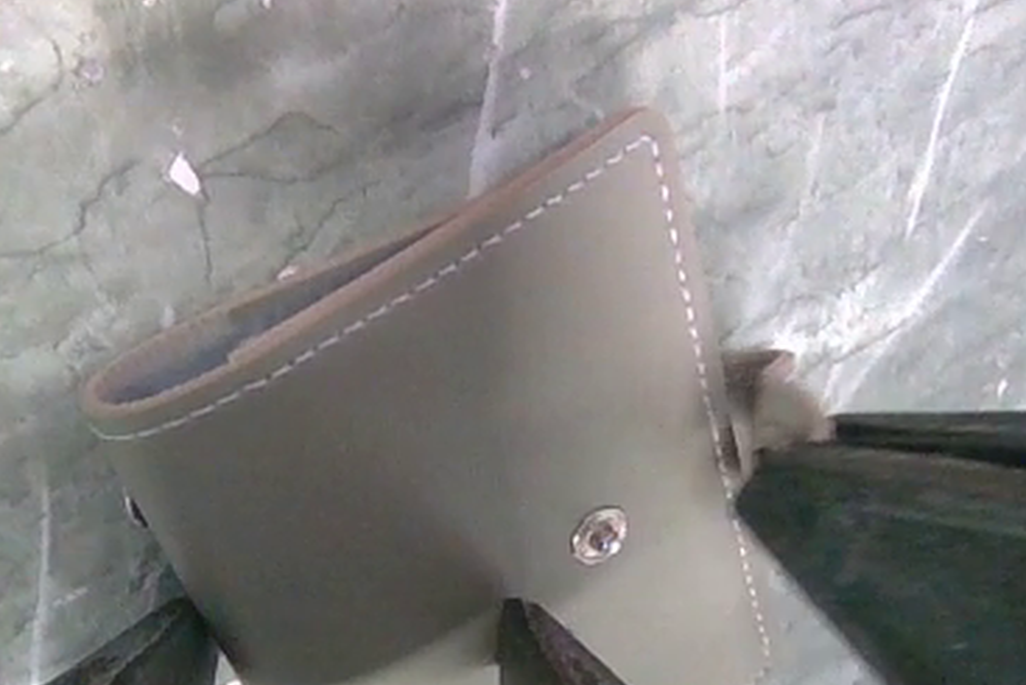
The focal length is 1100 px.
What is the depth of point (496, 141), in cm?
13.5
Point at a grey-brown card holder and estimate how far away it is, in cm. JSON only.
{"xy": [423, 445], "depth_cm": 13.1}
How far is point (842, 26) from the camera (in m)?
0.15
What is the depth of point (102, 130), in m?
0.12
